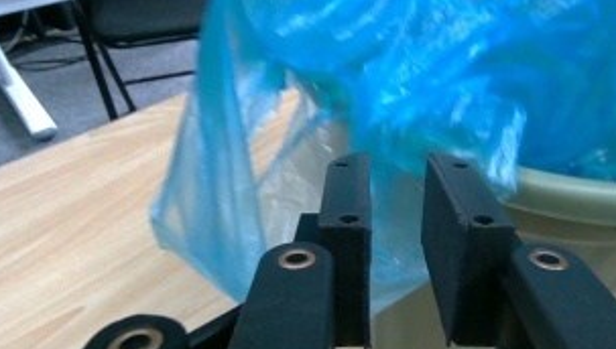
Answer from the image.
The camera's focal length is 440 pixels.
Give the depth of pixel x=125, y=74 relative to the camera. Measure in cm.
173.8cm.

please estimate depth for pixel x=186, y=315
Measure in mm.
313mm.

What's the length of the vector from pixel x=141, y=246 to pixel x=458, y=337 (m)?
0.324m.

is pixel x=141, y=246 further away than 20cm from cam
Yes.

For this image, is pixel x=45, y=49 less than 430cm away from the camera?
Yes.

